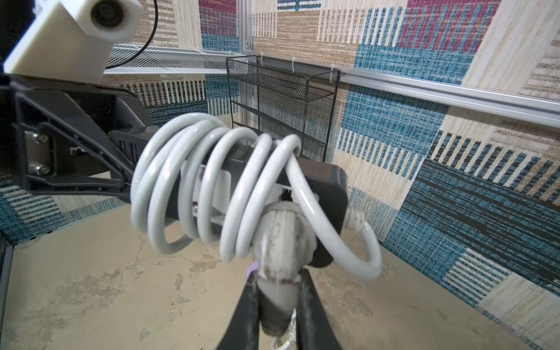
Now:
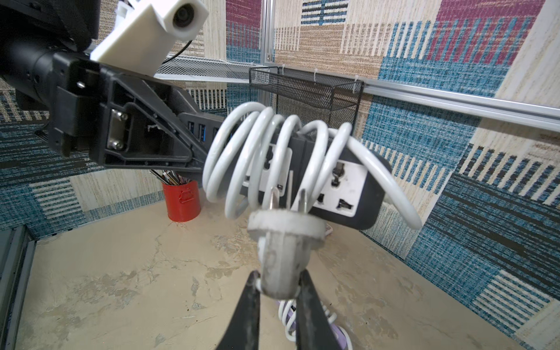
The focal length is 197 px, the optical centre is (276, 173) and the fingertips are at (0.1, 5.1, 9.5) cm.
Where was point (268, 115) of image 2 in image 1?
[198, 132]
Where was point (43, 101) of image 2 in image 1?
out of view
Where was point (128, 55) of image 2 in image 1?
[50, 63]
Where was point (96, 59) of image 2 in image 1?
[9, 70]
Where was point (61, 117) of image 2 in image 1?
out of view
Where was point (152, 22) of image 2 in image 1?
[69, 23]
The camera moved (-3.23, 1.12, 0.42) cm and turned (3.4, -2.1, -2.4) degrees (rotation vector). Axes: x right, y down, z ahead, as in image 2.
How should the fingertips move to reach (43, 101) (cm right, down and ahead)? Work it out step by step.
Same point in image 1: out of view, so can't triangulate
Depth by eye ≈ 13.7 cm
Right of the camera ≈ -16.2 cm
Down from the camera ≈ -4.6 cm
From the fingertips = (right, down, depth) − fingertips = (-16.2, -4.6, 13.7) − (0.1, 5.1, 9.5) = (-16.3, -9.7, 4.2) cm
Would the fingertips close on that exact spot? no
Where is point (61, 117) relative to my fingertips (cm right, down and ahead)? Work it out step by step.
Same point in image 1: out of view, so can't triangulate
Depth by eye ≈ 13.0 cm
Right of the camera ≈ -14.2 cm
Down from the camera ≈ -3.4 cm
From the fingertips = (right, down, depth) − fingertips = (-14.2, -3.4, 13.0) − (0.1, 5.1, 9.5) = (-14.3, -8.5, 3.5) cm
Would the fingertips close on that exact spot? no
